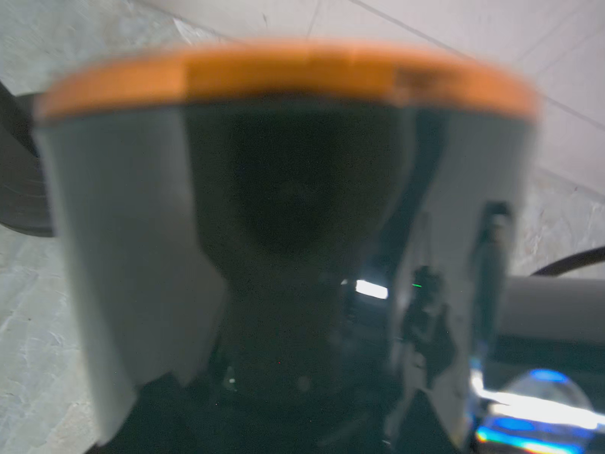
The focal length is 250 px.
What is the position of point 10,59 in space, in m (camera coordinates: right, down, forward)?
(-0.242, -0.130, 0.197)

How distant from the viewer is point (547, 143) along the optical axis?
0.433 metres

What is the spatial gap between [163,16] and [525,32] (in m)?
0.394

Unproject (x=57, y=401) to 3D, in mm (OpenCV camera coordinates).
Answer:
(-165, 110, 154)

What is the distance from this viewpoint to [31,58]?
0.668 feet

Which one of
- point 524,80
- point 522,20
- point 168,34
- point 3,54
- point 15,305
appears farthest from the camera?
point 524,80

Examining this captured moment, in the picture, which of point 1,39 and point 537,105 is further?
point 537,105

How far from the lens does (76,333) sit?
166 millimetres

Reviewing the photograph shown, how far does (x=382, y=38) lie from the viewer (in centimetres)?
30.8

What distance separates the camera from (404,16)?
31.2 cm

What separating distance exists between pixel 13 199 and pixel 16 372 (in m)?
0.111

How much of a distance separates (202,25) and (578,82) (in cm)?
45.6

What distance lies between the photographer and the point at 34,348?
156 mm

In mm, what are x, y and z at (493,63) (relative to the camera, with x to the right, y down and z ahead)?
(233, -188, 340)

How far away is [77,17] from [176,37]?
0.085 m

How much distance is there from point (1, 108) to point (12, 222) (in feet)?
0.238

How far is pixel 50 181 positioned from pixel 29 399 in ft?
0.443

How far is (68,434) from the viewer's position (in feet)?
0.496

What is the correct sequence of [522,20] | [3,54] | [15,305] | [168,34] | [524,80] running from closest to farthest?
[15,305] < [3,54] < [168,34] < [522,20] < [524,80]

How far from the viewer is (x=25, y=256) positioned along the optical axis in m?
0.168

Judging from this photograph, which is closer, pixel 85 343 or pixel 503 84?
pixel 85 343

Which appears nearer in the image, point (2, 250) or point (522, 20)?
point (2, 250)

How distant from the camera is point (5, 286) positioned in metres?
0.159
